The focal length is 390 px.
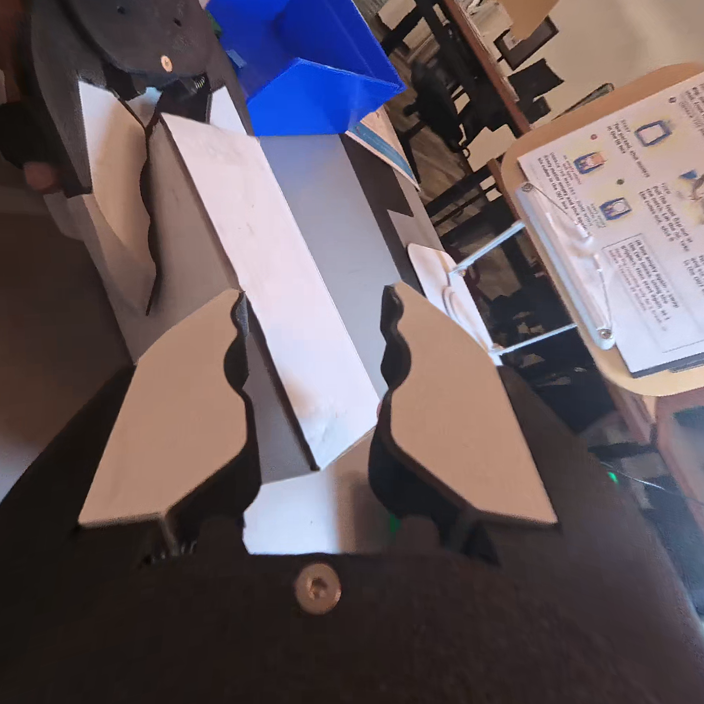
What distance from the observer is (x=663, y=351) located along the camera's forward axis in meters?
0.435

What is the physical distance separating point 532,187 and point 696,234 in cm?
16.7

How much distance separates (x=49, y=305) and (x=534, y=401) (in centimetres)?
21.9

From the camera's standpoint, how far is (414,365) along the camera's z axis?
95 mm

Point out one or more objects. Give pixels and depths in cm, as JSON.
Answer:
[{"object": "stand", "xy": [654, 230], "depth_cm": 44.3}, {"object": "blue bin", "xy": [305, 65], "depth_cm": 28.5}]

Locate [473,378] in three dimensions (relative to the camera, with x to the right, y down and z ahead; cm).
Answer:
(2.7, 0.5, 9.2)

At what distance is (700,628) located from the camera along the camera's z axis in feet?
6.292

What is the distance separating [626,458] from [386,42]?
99.03 inches

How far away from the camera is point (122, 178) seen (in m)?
0.142

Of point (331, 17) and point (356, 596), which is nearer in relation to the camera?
point (356, 596)

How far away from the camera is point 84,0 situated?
11.8cm

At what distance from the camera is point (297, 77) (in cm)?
29.6

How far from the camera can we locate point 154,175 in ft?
0.491

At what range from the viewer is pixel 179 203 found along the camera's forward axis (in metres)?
0.146

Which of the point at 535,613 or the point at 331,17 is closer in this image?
the point at 535,613

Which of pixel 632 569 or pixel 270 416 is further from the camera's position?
pixel 270 416

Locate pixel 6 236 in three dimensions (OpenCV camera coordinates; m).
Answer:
(-0.177, -0.060, 0.177)
